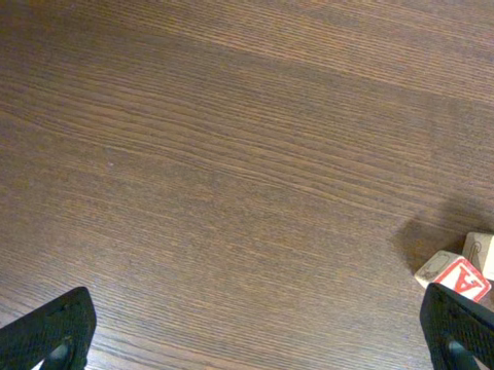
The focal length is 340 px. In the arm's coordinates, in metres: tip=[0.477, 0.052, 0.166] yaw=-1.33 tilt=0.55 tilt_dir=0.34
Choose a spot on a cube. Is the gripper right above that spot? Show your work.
Cube: pixel (448, 270)
Where the gripper would land: (270, 249)
Offset right in the image ≈ 0.123 m
Offset up in the image ≈ -0.011 m
Image right, in the arm's axes = (cos(yaw), sin(yaw)) = (cos(-1.33), sin(-1.33)) = (0.238, -0.971)
Image up, in the arm's axes = (-sin(yaw), cos(yaw)) = (0.971, 0.238)
Move = offset right × image right + offset up × image up = 0.123 × (0.238, -0.971) + (-0.011) × (0.971, 0.238) = (0.019, -0.122) m
Target = tip + move = (0.477, 0.052) + (0.019, -0.122) = (0.496, -0.070) m
Length of the move = √(0.019² + (-0.122)²) = 0.123 m
Lined up (within 0.02 m)? 0.123 ≥ 0.02, so no
